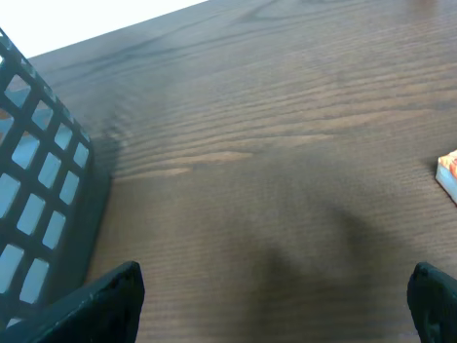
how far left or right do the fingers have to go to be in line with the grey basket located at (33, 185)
It's 159 millimeters left.
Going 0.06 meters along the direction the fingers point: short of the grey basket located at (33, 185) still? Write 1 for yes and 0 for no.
1
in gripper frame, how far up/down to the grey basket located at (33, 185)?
It's 30 millimeters down.
